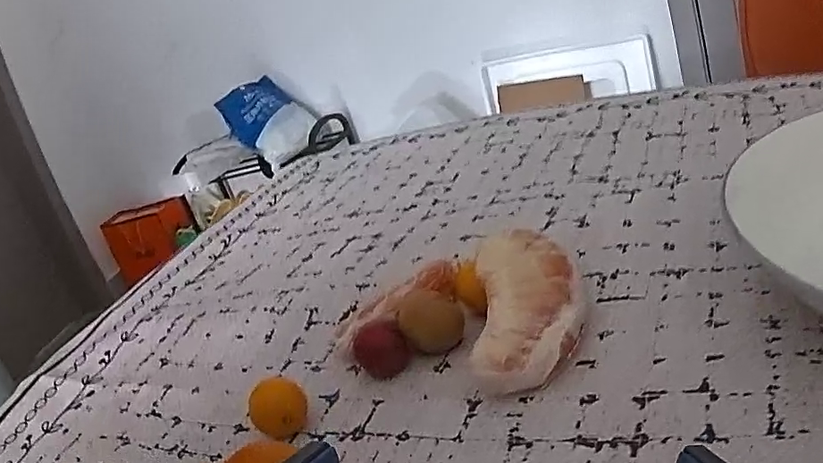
The plate near column 810, row 189 is where the pale peeled citrus segment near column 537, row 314 has to end up. Which way does it move, left or right? -> right
In this photo, which way must the pale peeled citrus segment travel vertically to reach the plate near column 810, row 189: up or down? -> up
Is the 0.09 metres finger gap wide enough to fit the pale peeled citrus segment? Return a boolean. -> true
